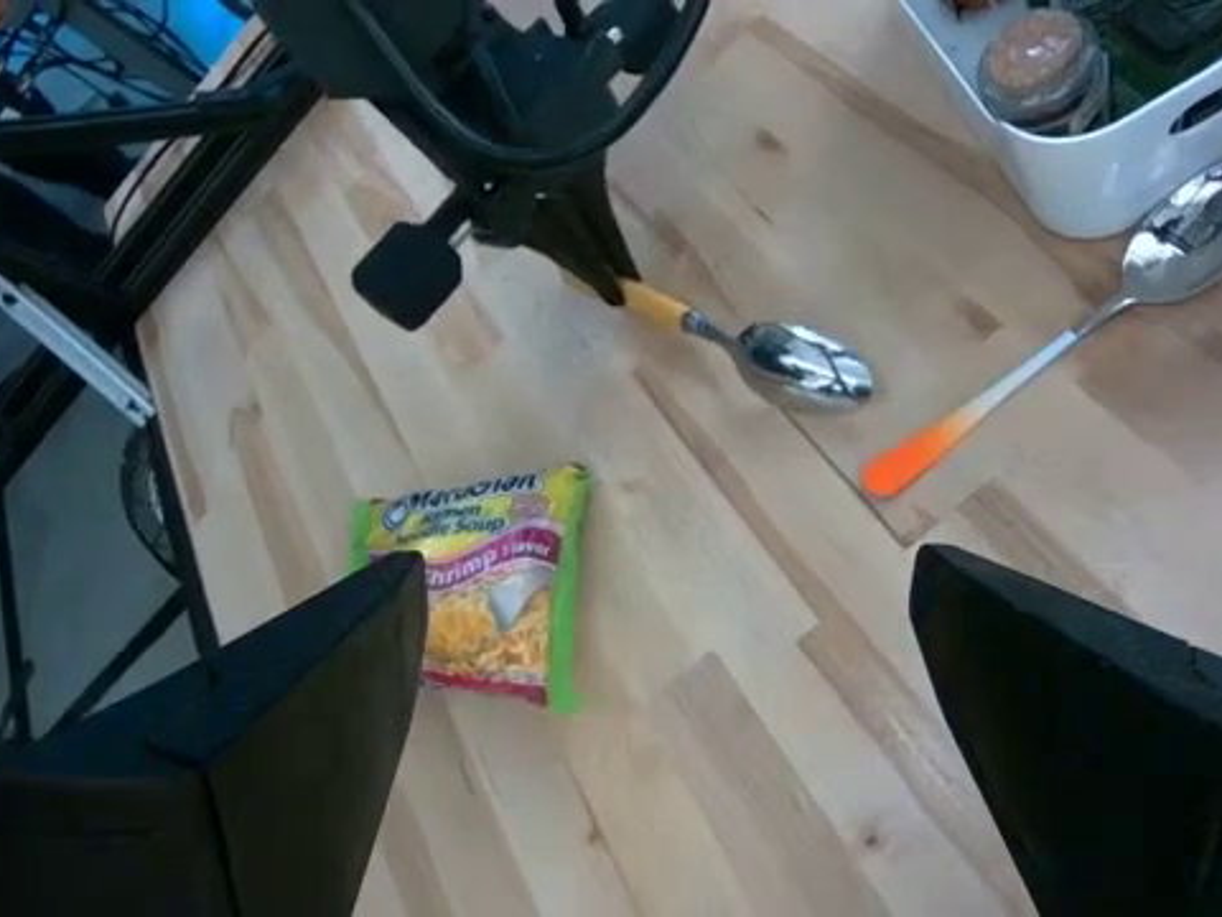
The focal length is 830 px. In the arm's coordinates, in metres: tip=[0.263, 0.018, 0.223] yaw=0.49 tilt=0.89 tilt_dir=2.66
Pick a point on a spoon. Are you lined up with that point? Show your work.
Spoon: at (787, 357)
Where the gripper would land if lowered vertically: (1019, 690)
Gap right in the picture ≈ -0.064 m
Gap up in the picture ≈ 0.133 m
Picture right, in the arm's axes = (cos(yaw), sin(yaw)) = (cos(0.49), sin(0.49)) = (0.882, 0.471)
Picture up, in the arm's axes = (-sin(yaw), cos(yaw)) = (-0.471, 0.882)
Move = gap right * picture right + gap up * picture up = -0.064 * (0.882, 0.471) + 0.133 * (-0.471, 0.882) = (-0.119, 0.087) m
New position = tip + move = (0.263, 0.018) + (-0.119, 0.087) = (0.144, 0.105) m
Length of the move = sqrt((-0.119)^2 + 0.087^2) = 0.147 m
Lined up (within 0.02 m)? 0.147 >= 0.02, so no
